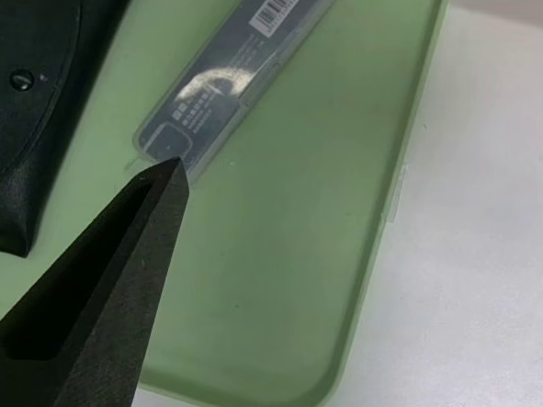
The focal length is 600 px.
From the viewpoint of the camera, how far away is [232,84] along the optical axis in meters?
0.30

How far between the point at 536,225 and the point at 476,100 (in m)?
0.07

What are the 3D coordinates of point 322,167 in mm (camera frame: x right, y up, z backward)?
(26, 18, -302)

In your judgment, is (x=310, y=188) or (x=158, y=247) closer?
(x=158, y=247)

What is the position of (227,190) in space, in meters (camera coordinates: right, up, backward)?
(-0.021, 0.007, -0.310)

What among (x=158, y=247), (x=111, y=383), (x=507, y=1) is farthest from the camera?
(x=507, y=1)

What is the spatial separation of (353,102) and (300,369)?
0.14 m

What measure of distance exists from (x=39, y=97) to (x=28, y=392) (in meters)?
0.25

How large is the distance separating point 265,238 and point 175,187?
190 millimetres

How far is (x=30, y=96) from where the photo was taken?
298 mm

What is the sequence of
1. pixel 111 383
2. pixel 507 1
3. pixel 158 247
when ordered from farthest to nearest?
1. pixel 507 1
2. pixel 158 247
3. pixel 111 383

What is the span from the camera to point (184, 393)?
30.9 centimetres

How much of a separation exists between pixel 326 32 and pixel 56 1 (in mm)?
128

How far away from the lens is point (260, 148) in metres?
0.31

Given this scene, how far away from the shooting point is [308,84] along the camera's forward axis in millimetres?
306

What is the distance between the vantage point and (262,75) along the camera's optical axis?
0.30 m

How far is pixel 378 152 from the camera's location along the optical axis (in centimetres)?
29.8

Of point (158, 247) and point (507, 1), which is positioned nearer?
point (158, 247)

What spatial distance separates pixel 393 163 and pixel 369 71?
0.161 ft

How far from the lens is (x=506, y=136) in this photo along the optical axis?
0.943 ft

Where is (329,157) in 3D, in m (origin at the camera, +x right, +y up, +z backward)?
(0.030, 0.023, -0.302)

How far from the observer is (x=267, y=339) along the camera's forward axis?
30.3cm
